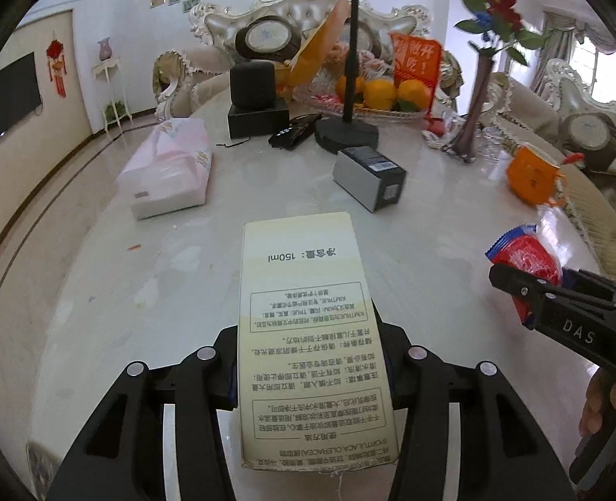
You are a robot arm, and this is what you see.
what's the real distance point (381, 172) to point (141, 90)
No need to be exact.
~338 cm
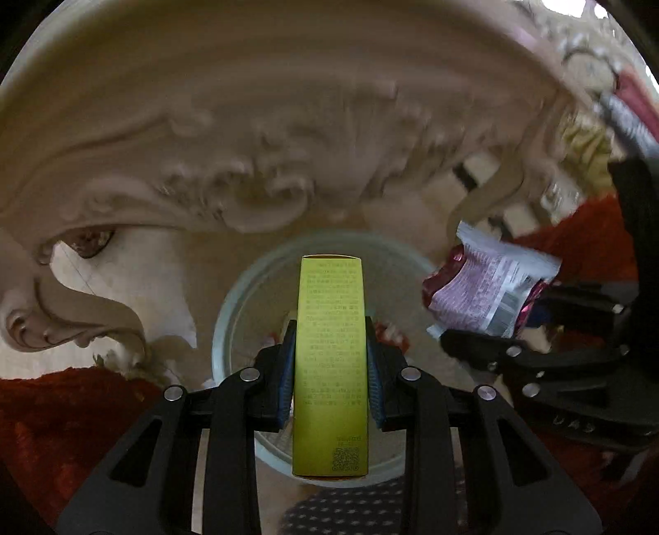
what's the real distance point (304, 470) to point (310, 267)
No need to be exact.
~9 cm
